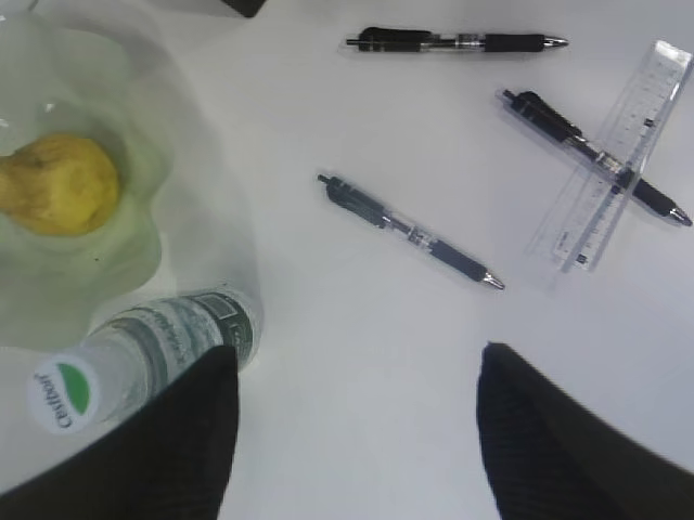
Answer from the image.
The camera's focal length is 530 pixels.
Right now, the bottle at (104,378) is 0.13 metres from the gripper tips.
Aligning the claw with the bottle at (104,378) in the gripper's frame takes 0.10 metres to the left and 0.05 metres down.
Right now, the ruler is 0.28 metres from the gripper tips.
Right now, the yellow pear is 0.29 metres from the gripper tips.
